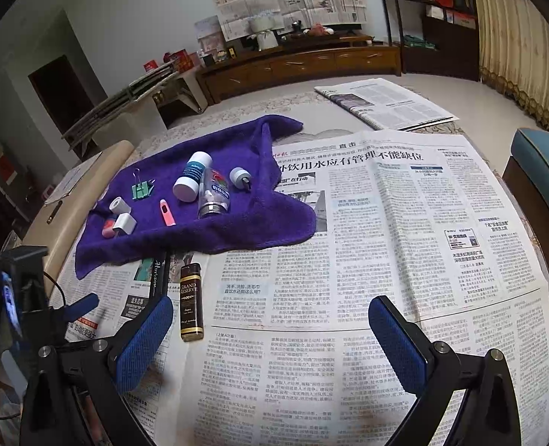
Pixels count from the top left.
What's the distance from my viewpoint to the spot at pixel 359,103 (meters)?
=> The distance between the lens and the spot at pixel 359,103 is 0.379 m.
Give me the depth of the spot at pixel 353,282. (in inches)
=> Measured from the camera, the spot at pixel 353,282 is 7.3 in away.
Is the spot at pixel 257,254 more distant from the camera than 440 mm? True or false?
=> False
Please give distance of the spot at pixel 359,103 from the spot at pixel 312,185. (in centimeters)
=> The distance separating the spot at pixel 359,103 and the spot at pixel 312,185 is roughly 24.3 cm.
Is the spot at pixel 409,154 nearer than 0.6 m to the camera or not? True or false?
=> True
